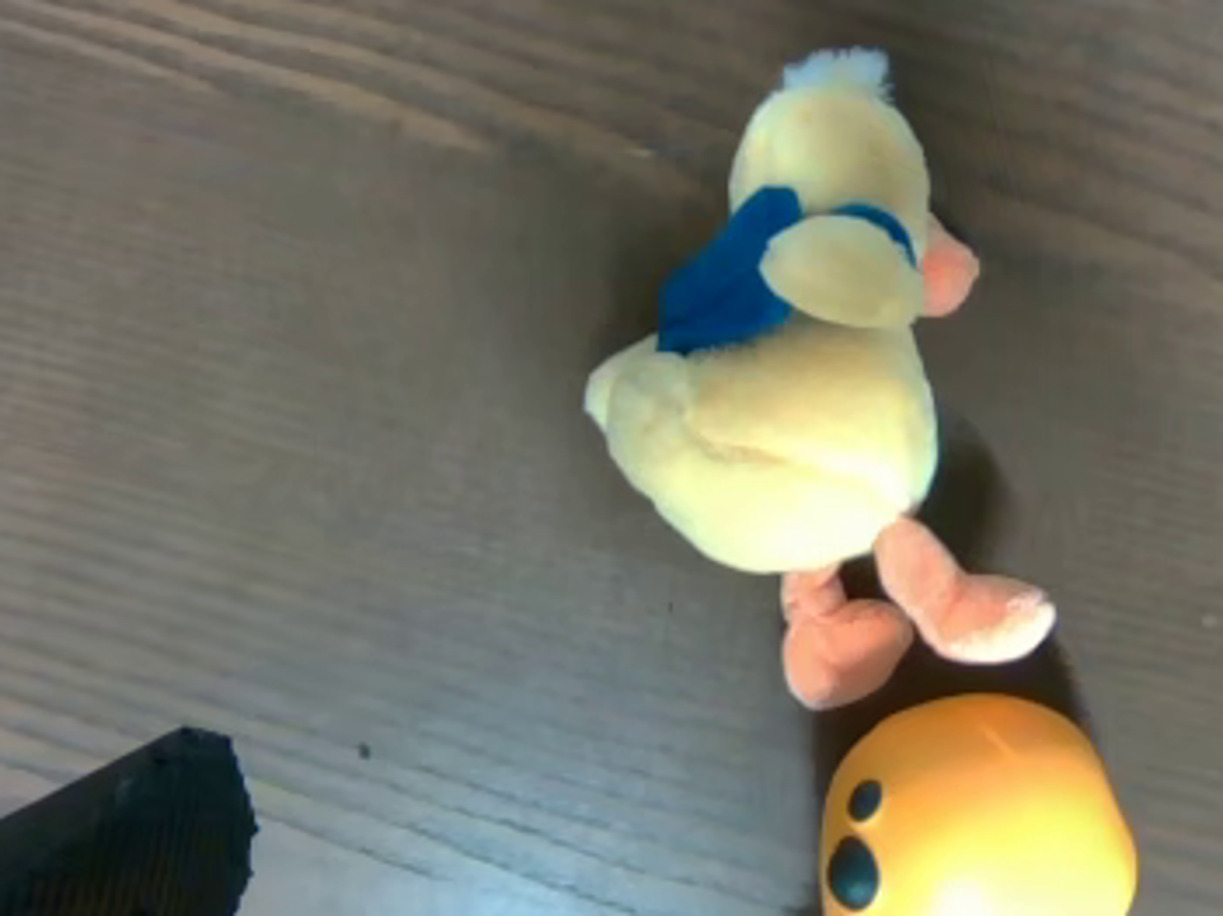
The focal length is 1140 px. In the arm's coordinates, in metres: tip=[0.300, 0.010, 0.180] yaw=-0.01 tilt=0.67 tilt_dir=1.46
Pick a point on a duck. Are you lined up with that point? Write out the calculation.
Duck: at (775, 377)
Spot straight below the gripper: (696, 693)
Offset right in the picture ≈ 0.012 m
Offset up in the picture ≈ 0.066 m
Picture right, in the arm's axes = (cos(yaw), sin(yaw)) = (cos(-0.01), sin(-0.01)) = (1.000, -0.010)
Picture up, in the arm's axes = (-sin(yaw), cos(yaw)) = (0.010, 1.000)
Move = offset right × picture right + offset up × picture up = 0.012 × (1.000, -0.010) + 0.066 × (0.010, 1.000) = (0.013, 0.066) m
Goal = tip + move = (0.300, 0.010) + (0.013, 0.066) = (0.313, 0.076) m
Distance to move = √(0.013² + 0.066²) = 0.067 m
Lined up (within 0.02 m)? 0.067 ≥ 0.02, so no
